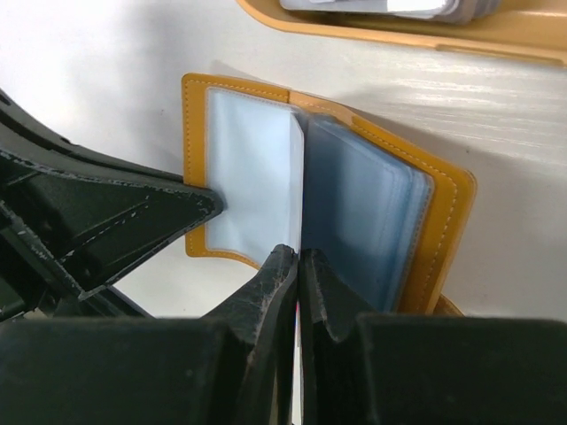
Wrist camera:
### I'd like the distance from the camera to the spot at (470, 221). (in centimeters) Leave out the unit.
13.5

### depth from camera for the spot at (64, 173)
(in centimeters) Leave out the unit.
17.1

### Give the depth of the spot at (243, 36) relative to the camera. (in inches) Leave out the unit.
7.0

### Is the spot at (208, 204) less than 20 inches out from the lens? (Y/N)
Y

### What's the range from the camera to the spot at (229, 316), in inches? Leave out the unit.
3.2

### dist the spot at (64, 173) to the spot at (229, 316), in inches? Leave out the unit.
5.1

